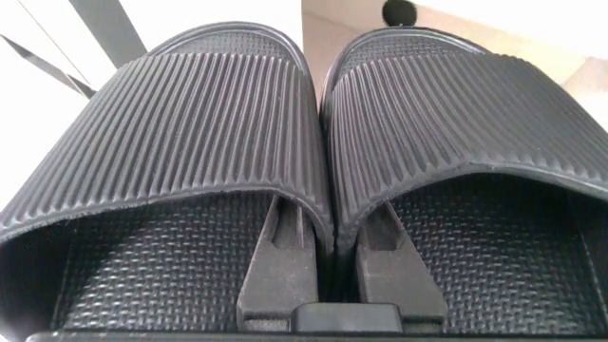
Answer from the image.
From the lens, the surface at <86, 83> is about 78 cm away.
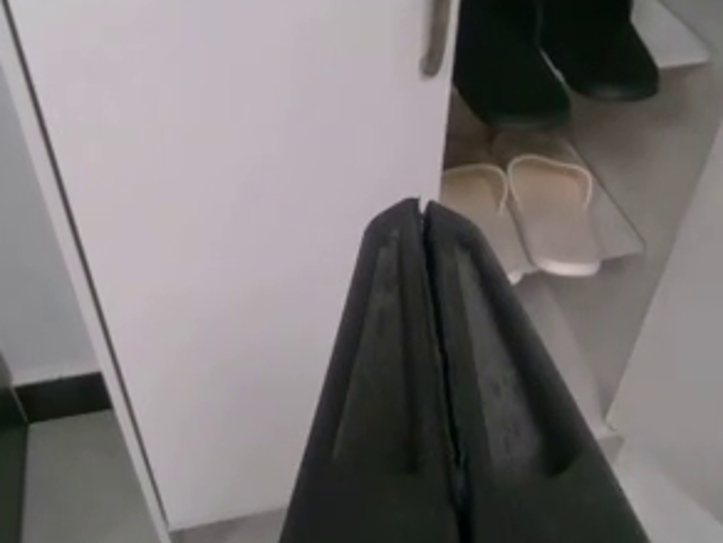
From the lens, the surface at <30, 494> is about 105 cm away.
